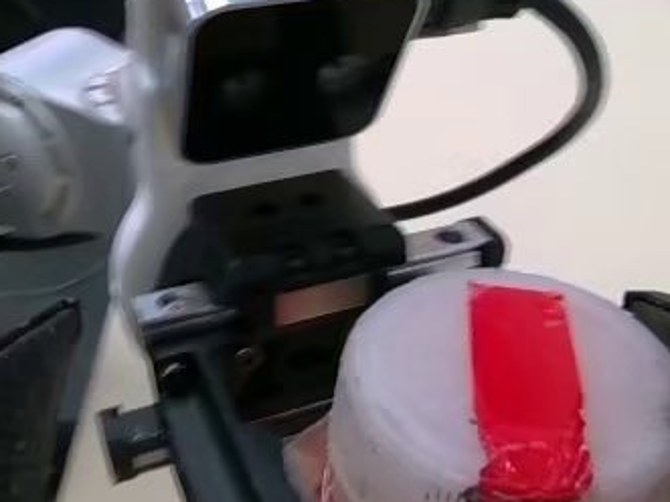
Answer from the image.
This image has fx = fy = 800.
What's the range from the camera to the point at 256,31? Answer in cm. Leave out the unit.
12.6
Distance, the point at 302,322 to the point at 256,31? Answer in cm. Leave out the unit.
5.7
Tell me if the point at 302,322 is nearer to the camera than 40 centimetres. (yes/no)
Yes
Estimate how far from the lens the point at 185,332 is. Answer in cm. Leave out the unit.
14.6
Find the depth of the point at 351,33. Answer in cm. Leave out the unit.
13.5
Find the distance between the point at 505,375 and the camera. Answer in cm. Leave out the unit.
8.7
